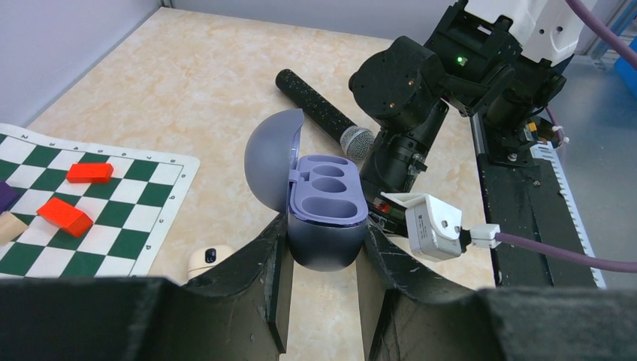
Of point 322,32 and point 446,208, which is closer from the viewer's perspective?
point 446,208

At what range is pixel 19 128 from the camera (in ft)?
1.57

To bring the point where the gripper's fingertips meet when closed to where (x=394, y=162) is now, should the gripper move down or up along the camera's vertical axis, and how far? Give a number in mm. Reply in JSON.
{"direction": "up", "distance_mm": 37}

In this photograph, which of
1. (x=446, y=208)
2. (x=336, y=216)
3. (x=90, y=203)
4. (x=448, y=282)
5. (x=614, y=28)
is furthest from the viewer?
(x=614, y=28)

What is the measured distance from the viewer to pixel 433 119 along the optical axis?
32.0 cm

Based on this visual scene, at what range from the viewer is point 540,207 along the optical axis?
1.492 feet

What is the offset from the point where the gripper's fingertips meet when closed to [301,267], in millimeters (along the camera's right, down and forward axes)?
(-26, 84, 238)

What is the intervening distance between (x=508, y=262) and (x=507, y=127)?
238 millimetres

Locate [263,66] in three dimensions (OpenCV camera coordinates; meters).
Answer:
(-0.119, -0.225, 0.640)

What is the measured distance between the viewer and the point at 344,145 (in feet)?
1.56

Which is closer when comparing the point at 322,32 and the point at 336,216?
the point at 336,216

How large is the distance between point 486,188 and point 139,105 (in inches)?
22.64

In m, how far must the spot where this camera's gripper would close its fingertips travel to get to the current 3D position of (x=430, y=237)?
0.13

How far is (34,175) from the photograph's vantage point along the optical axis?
0.44 metres

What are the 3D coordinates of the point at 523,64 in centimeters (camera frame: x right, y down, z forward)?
(27.7, -16.1, 44.4)

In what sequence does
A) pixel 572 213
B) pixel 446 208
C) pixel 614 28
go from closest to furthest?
1. pixel 446 208
2. pixel 572 213
3. pixel 614 28

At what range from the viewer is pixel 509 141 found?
0.52 m

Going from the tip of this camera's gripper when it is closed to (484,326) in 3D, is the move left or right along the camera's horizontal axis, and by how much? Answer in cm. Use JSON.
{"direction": "right", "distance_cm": 1.6}

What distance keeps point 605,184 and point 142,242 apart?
665 mm

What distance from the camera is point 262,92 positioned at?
589 millimetres

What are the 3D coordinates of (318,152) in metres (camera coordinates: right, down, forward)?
(-0.009, -0.044, 0.505)

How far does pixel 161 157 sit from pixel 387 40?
54.1 centimetres

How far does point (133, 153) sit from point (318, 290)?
1.119 feet

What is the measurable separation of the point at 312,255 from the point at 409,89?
18.9 centimetres

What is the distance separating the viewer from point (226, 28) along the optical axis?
0.72 metres

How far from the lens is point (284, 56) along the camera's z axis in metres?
0.67

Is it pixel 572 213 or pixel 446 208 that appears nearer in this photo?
pixel 446 208
